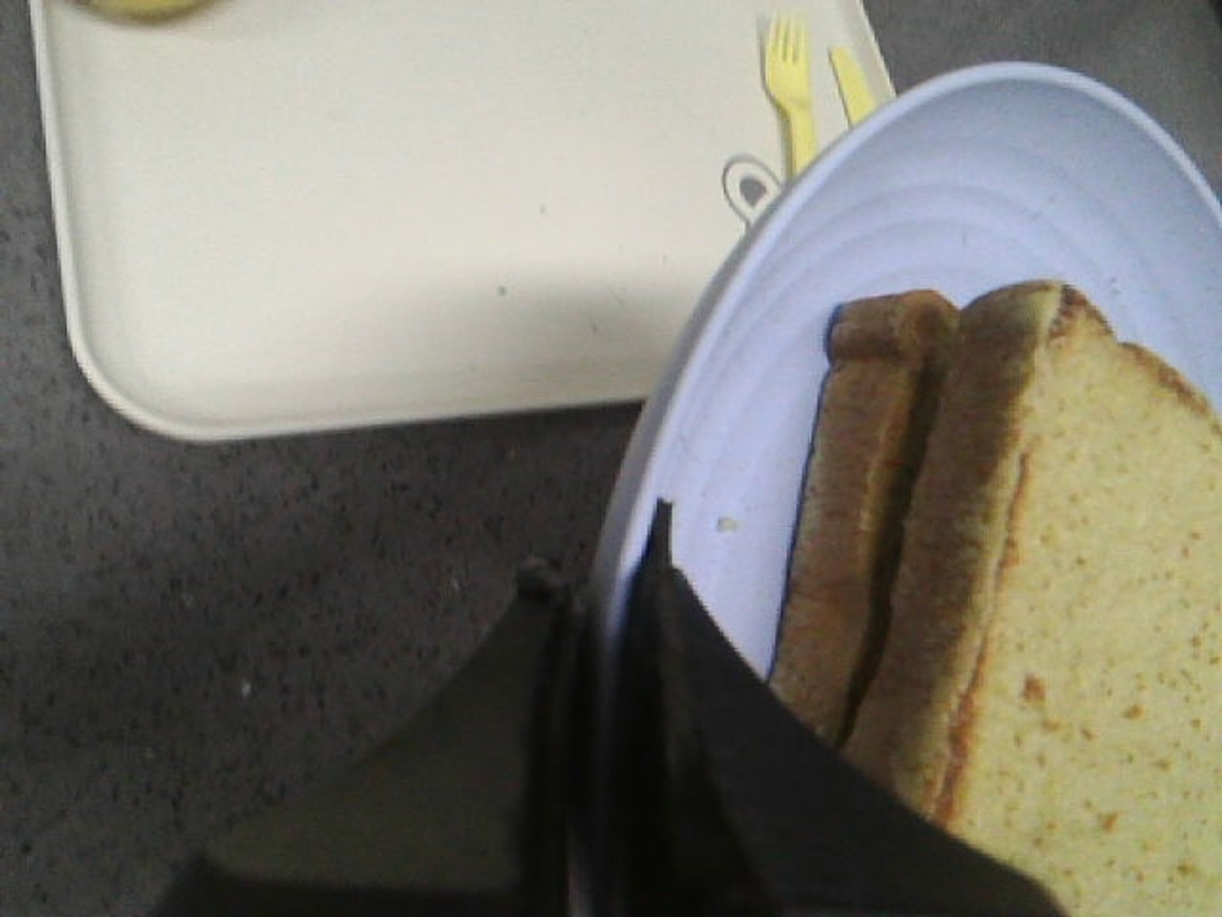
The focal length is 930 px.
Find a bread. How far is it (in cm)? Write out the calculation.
Position in the image: (888, 342)
Edges: (802, 499), (899, 522)
Apparent size = √((899 - 802)² + (522 - 499)²) = 100 px
Real size ≈ 1.9 cm
Depth = focal length × real size / apparent size = 930 × 1.9 / 100 = 17.7 cm
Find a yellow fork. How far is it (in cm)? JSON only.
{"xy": [787, 56], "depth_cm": 47.4}
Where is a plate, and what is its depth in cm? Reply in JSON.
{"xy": [1003, 172], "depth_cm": 19.5}
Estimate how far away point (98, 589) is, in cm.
23.9
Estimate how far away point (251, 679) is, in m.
0.251
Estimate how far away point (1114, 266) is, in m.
0.222
